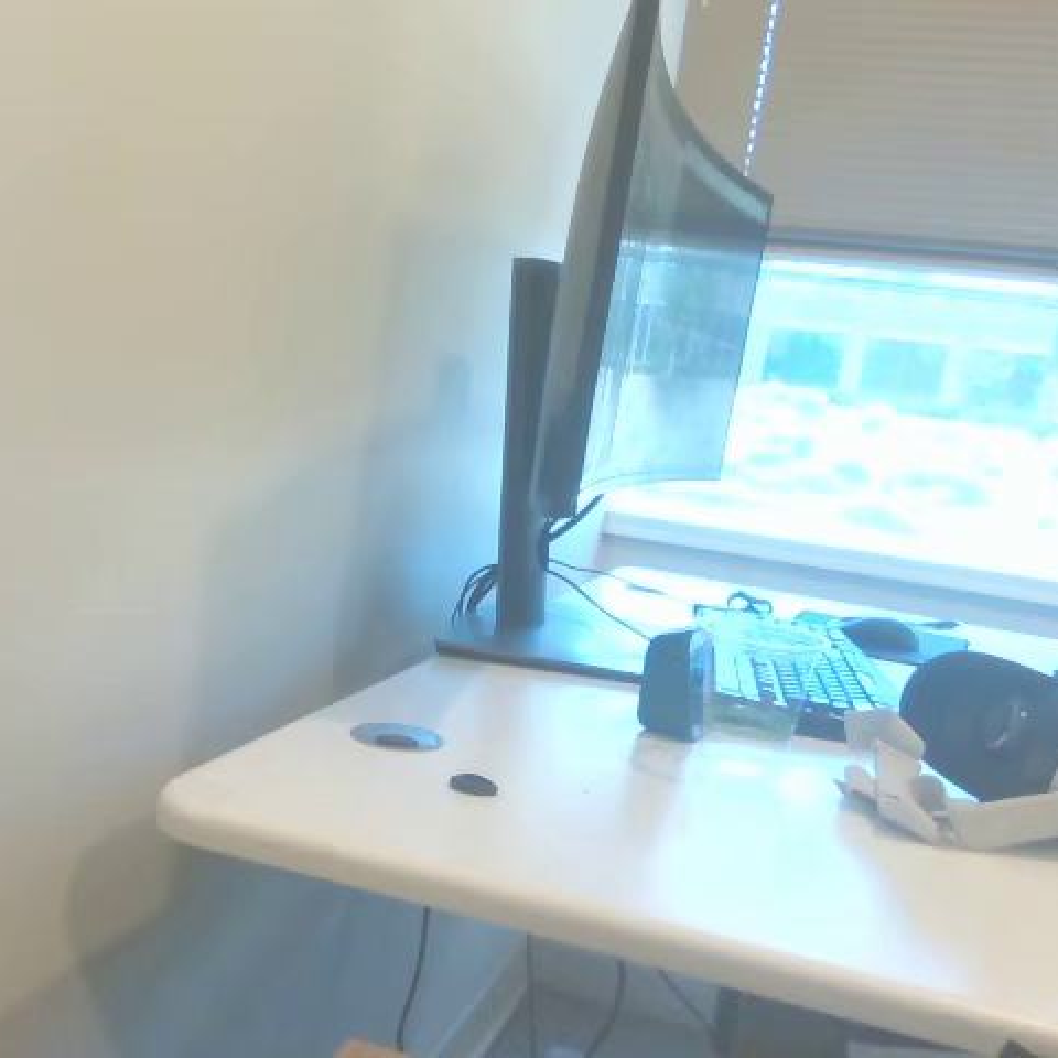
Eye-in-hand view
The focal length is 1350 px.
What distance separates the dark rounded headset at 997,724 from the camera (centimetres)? About 99.8 centimetres.
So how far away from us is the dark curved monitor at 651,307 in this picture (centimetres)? About 122.4 centimetres.
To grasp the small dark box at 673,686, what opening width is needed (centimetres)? About 4.9 centimetres.
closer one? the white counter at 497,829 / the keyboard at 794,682 The white counter.
